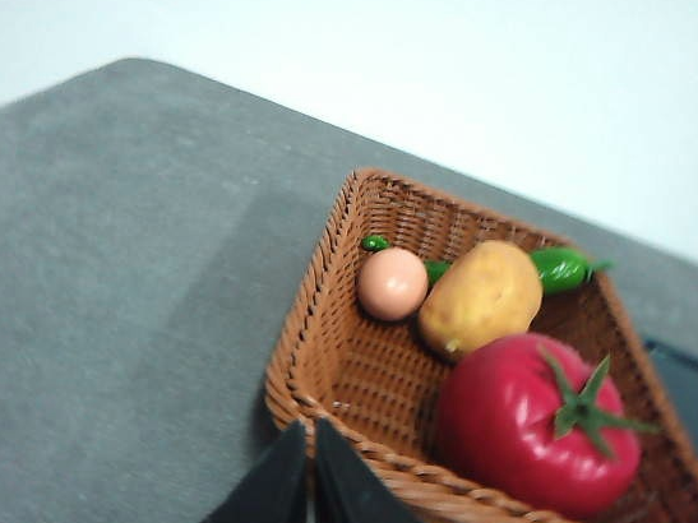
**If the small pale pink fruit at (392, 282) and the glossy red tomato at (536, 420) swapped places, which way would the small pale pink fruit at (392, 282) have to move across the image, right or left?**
Right

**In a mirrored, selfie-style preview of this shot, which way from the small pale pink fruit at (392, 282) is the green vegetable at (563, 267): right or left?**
Left

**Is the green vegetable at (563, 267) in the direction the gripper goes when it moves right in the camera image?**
Yes

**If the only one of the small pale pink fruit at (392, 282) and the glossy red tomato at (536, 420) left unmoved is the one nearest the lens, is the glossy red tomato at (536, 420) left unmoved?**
Yes

